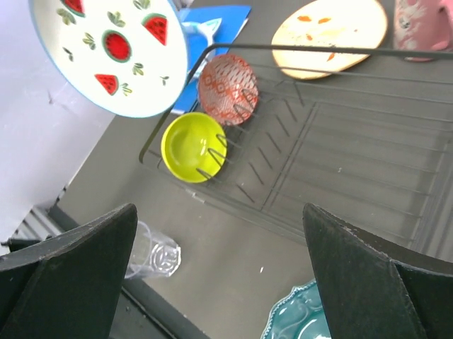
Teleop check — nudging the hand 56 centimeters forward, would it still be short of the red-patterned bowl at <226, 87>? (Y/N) N
